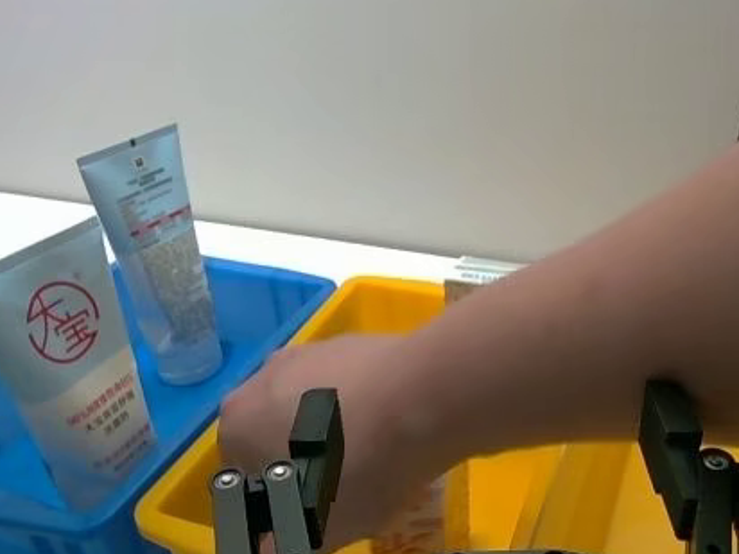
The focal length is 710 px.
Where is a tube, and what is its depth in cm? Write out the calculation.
Position in the image: (133, 178)
Edge pixels: (126, 143), (209, 374)
Size in pixels = sqrt((209 - 126)^2 + (374 - 143)^2) = 245 px
True size ≈ 14.7 cm
Depth = focal length * true size / size in pixels = 710 * 14.7 / 245 = 42.6 cm
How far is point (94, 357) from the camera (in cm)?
31.7
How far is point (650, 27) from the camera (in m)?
0.45
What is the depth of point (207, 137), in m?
0.61
